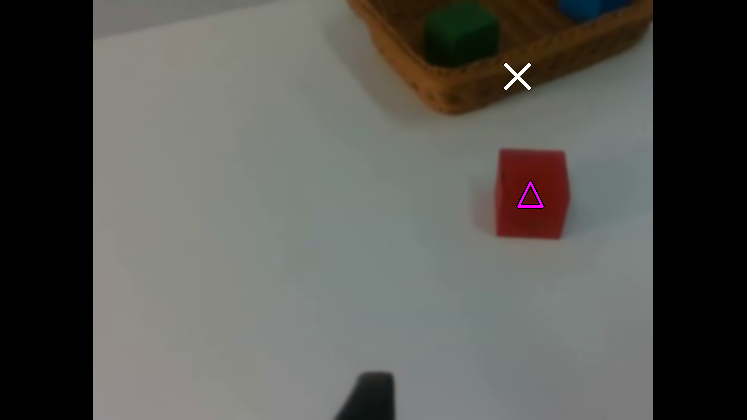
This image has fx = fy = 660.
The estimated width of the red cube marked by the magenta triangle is 5 centimetres.
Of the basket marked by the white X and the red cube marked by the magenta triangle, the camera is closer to the red cube.
